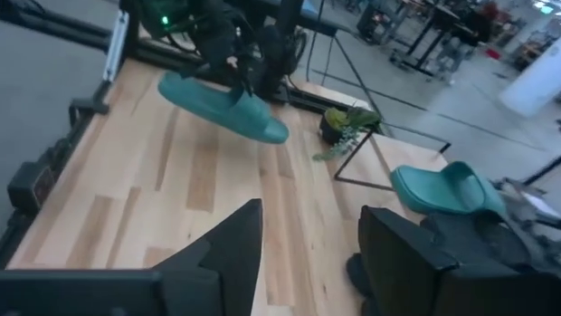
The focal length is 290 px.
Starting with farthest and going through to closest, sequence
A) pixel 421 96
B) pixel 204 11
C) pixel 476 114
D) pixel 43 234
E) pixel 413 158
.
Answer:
pixel 476 114
pixel 421 96
pixel 413 158
pixel 204 11
pixel 43 234

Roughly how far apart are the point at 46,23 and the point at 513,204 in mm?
3735

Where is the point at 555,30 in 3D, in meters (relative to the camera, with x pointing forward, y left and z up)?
(4.808, -4.548, 2.113)

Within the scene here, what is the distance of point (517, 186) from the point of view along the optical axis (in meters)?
3.04

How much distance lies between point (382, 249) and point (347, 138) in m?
0.68

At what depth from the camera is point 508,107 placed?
5159 mm

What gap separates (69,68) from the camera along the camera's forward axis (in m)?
1.81

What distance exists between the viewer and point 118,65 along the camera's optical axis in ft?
2.15

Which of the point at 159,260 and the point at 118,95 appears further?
the point at 118,95

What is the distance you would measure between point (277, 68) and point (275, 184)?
0.32 metres

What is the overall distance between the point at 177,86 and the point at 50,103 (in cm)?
151.6

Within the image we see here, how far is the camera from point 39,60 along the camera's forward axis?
176.2 centimetres

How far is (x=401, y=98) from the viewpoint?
3.85 metres

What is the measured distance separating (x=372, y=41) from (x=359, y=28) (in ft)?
1.07

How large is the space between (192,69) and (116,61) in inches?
9.95

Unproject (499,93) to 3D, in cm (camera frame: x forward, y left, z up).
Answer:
(540.7, -408.0, 119.9)

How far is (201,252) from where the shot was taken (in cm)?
6.5

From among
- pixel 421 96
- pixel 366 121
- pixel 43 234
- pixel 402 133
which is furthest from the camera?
pixel 421 96

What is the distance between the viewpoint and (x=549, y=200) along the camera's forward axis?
307.9cm

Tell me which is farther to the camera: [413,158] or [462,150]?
[462,150]

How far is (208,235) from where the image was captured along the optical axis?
7.3 cm

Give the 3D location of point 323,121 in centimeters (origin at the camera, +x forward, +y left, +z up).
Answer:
(76.6, -11.2, 9.4)

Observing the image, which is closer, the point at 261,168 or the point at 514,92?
the point at 261,168
